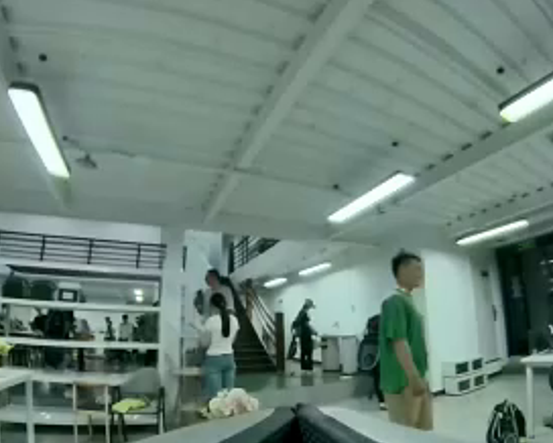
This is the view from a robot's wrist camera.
- I'm trying to figure out if the point at (391, 356) or the point at (275, 198) is closer to the camera. Which?
- The point at (391, 356) is closest.
- Of the point at (503, 185) and the point at (448, 305), is the latter farther from the camera? Yes or no?
- yes
- Estimate the camera's range to the point at (114, 192).
- It's 12.1 ft away.
- How far does the camera sit from the point at (549, 397)?
- I'd say 8.8 ft.
- Give me the depth of the point at (551, 175).
- I'd estimate 10.5 ft.
